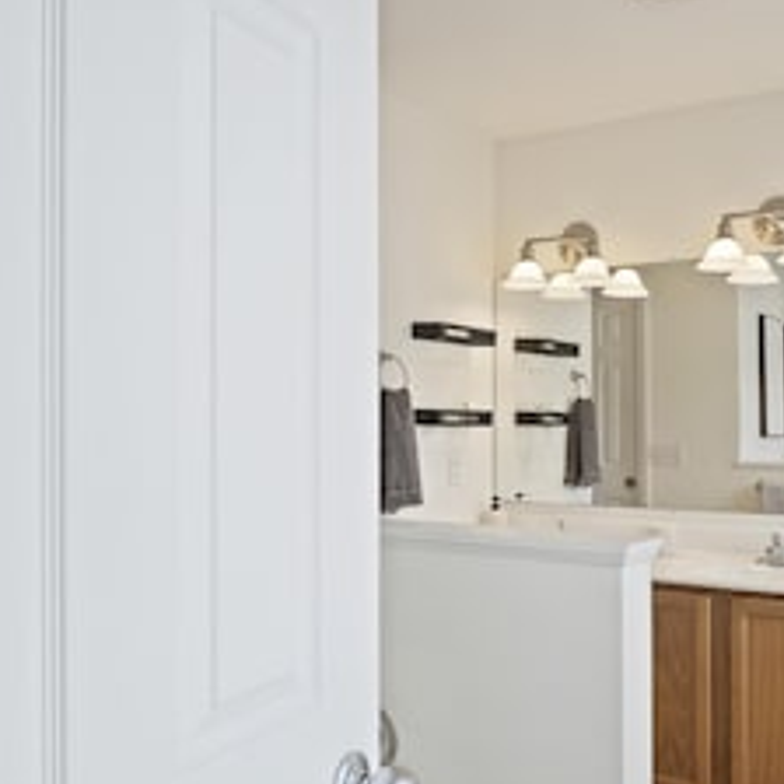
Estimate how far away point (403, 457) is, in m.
3.199
